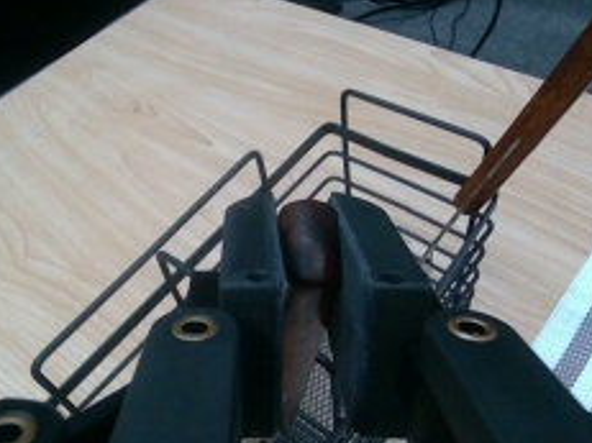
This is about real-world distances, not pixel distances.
- Tell me how far it is between the spot at pixel [342, 32] and the spot at pixel [529, 172].
- I get 23 centimetres.
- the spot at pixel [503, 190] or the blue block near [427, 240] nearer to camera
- No blue block in view, so I can't say.
- Estimate the camera's range to the brown wooden utensil handle near [306, 252].
- About 10 centimetres.
- Is it more than 20 centimetres from the camera to the spot at pixel [80, 149]? Answer yes or no.
- yes
